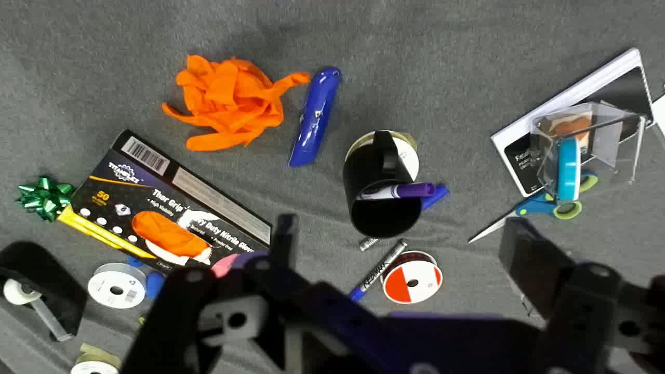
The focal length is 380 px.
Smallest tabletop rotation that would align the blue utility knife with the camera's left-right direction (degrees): 72
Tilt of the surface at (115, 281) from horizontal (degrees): 3
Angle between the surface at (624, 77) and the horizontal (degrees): 3
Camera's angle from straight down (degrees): 32
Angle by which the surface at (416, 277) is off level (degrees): 11
